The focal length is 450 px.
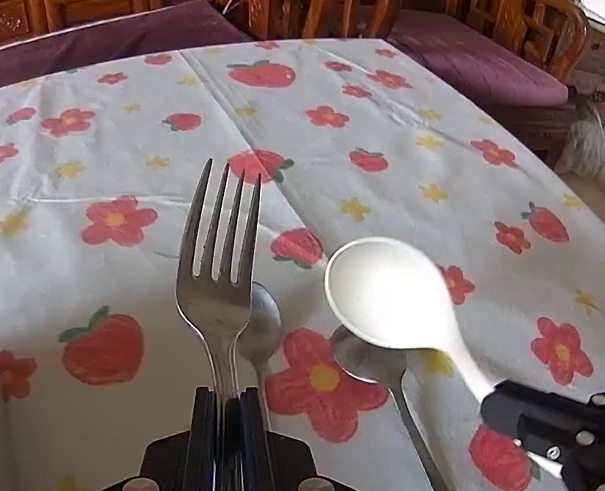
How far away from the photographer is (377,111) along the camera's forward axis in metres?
0.478

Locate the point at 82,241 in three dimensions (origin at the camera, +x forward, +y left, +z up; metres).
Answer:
(0.288, 0.152, 0.005)

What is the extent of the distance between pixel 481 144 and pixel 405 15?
927 millimetres

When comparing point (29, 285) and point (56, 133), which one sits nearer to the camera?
point (29, 285)

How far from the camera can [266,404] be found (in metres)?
0.224

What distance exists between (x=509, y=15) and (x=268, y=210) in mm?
1269

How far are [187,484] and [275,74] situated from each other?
502 millimetres

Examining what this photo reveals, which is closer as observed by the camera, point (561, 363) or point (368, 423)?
point (368, 423)

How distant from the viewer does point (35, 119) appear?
0.398 meters

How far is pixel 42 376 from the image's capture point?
0.213m

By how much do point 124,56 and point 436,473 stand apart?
857 millimetres

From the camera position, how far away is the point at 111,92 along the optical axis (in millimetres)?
448

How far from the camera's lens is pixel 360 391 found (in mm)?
240

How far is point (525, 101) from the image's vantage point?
0.942m

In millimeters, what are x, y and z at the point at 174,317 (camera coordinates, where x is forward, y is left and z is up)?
(257, 75, -42)

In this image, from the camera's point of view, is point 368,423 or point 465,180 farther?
point 465,180

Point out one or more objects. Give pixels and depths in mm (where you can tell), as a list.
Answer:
- metal fork (222,260)
- spoon (390,297): 203 mm

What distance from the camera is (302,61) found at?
1.817 feet
